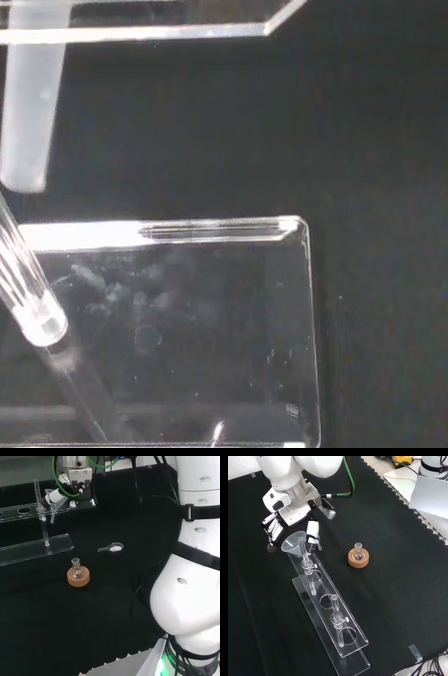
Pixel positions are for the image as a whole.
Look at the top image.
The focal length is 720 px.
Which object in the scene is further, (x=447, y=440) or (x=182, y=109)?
(x=182, y=109)

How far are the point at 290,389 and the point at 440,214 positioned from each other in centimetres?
9.8

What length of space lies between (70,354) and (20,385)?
0.066ft

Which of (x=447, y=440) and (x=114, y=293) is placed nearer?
(x=447, y=440)

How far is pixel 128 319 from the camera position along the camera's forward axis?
275 mm

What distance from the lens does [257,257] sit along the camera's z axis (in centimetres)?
28.8

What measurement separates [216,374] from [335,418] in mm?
44

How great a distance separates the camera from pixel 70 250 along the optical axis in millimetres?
296

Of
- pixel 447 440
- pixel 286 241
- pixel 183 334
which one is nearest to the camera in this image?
pixel 447 440

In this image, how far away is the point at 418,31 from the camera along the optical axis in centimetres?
36.3

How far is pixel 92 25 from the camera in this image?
110 mm

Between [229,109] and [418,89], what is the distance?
0.288 feet

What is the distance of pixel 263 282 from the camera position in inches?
11.05

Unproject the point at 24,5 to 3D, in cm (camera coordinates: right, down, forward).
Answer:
(-3.0, -3.3, 10.8)

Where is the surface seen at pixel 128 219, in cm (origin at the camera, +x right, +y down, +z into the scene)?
(-4.0, -0.2, 30.7)

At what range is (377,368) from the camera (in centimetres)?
25.9

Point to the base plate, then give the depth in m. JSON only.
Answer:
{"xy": [185, 331], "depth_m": 0.270}

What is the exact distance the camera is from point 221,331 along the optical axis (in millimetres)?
270
